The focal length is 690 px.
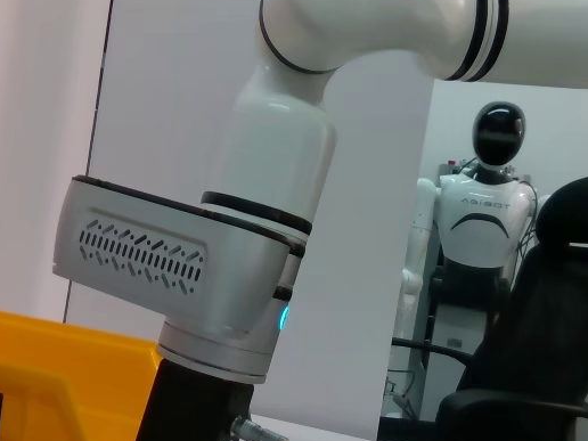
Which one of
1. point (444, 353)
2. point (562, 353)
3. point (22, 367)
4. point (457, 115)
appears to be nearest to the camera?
point (22, 367)

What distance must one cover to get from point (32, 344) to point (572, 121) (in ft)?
7.595

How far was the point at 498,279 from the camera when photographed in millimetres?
2268

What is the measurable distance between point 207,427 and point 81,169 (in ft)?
1.917

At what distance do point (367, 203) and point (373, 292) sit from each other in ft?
0.340

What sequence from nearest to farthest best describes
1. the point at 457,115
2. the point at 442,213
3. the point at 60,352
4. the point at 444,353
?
the point at 60,352 → the point at 444,353 → the point at 442,213 → the point at 457,115

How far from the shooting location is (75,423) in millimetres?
402

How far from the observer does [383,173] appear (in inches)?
31.60

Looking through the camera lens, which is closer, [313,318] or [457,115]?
[313,318]

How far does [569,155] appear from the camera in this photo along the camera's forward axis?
248.2cm

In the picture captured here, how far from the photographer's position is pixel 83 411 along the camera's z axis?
531 millimetres

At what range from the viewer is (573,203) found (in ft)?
5.880

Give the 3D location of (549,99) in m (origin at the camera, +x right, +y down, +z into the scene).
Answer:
(0.899, -0.424, 2.493)

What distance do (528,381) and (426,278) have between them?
688 millimetres

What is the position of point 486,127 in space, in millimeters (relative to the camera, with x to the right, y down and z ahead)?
(574, -279, 2108)

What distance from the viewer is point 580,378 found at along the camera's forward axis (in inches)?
64.47

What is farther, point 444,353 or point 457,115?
point 457,115

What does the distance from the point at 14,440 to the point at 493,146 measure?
190.6 cm

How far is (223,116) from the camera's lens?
2.712 feet

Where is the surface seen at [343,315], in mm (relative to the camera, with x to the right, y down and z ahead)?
(58, 111, 808)

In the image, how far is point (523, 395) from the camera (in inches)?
54.20

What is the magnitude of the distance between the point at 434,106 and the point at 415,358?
0.920 meters

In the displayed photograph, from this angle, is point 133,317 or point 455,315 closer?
point 133,317
